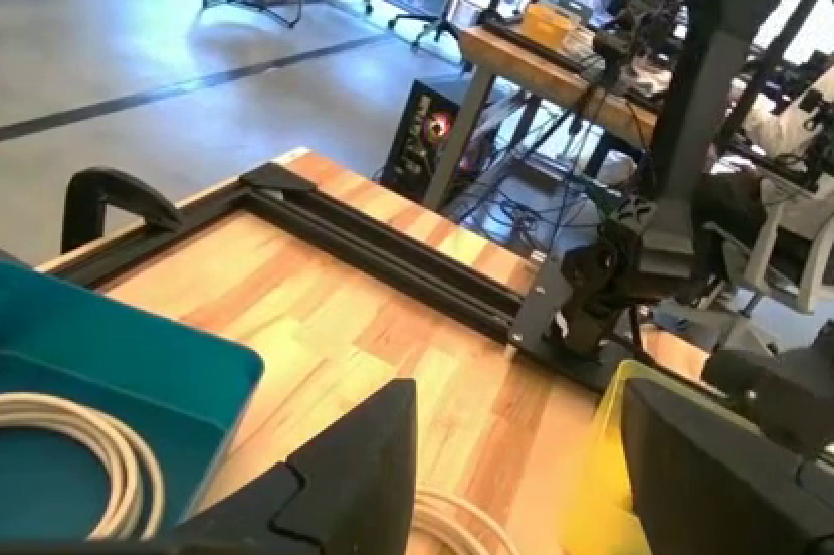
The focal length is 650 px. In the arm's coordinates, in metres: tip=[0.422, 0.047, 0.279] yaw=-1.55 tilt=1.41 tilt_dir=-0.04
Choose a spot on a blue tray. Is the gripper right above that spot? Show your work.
Blue tray: at (7, 332)
Going straight down, the gripper lands: below the image
Error right in the image ~ -0.243 m
Error up in the image ~ 0.266 m
Image right, in the arm's axes = (cos(yaw), sin(yaw)) = (cos(-1.55), sin(-1.55)) = (0.021, -1.000)
Image up, in the arm's axes = (-sin(yaw), cos(yaw)) = (1.000, 0.021)
Move = error right * image right + error up * image up = -0.243 * (0.021, -1.000) + 0.266 * (1.000, 0.021) = (0.261, 0.249) m
New position = tip + move = (0.422, 0.047) + (0.261, 0.249) = (0.683, 0.296) m
Distance to move = sqrt(0.261**2 + 0.249**2) = 0.361 m
Lined up (within 0.02 m)? 0.361 >= 0.02, so no
